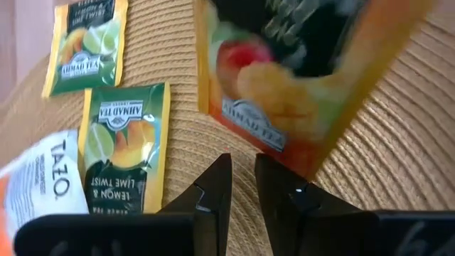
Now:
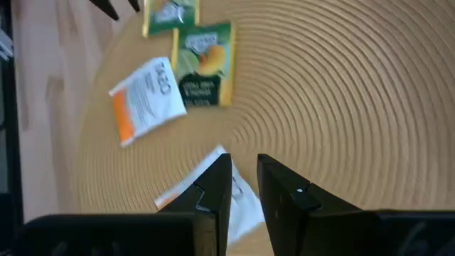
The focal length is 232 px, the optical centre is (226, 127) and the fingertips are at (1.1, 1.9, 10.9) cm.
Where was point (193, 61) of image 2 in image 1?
[106, 143]
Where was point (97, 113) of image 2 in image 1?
out of view
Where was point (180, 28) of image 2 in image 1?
[94, 89]
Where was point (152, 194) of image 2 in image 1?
out of view
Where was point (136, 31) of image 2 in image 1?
[37, 90]
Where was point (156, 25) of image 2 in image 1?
[61, 84]
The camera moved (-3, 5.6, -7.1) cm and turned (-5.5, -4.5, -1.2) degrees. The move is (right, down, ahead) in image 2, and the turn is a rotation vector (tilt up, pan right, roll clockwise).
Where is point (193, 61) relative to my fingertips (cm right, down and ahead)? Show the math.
Match in image 1: (106, 143)
Lens distortion: small
Without the rotation = (106, 143) rotated by (5.5, 4.5, 1.2) degrees = (128, 118)
Shift in x = 128 − 193 = -65 px
Pixels from centre = 128 − 226 = -98 px
Depth = (focal length × move right − pixels from centre × move ahead) / shift = (232 × (-3) − (-98) × (-7.1)) / (-65) = (-696 − 695.8) / (-65) = -1391.8 / (-65) = 21.4 cm
Right of the camera = (x − centre x) × depth / focal length = (193 − 226) × 21.4 / 232 = -3.0 cm
Down from the camera = (y − centre y) × depth / focal length = (61 − 127) × 21.4 / 232 = -6.1 cm
From the fingertips = (right, down, depth) − fingertips = (-3.0, -6.1, 21.4) − (1.1, 1.9, 10.9) = (-4.1, -8.0, 10.5) cm
Between the fingers? no
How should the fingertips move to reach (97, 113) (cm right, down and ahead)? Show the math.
Match in image 1: out of view, so can't triangulate
Depth ≈ 25.5 cm
Right of the camera = (x − centre x) × depth / focal length = (97 − 226) × 25.5 / 232 = -14.2 cm
Down from the camera = (y − centre y) × depth / focal length = (113 − 127) × 25.5 / 232 = -1.5 cm
From the fingertips = (right, down, depth) − fingertips = (-14.2, -1.5, 25.5) − (1.1, 1.9, 10.9) = (-15.3, -3.4, 14.6) cm
Between the fingers? no
